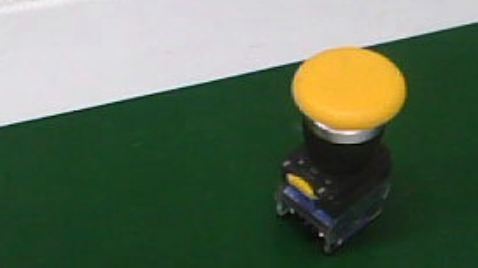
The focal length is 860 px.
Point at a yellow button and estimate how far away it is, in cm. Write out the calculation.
Position in the image: (345, 86)
Opposite edges: (293, 89), (405, 89)
Size in the image = 405 − 293 = 112 px
True size ≈ 3.7 cm
Distance = focal length × true size ÷ size in the image = 860 × 3.7 ÷ 112 = 28.4 cm
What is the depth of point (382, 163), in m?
0.320
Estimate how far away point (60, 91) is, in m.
0.502
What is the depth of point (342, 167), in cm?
30.9
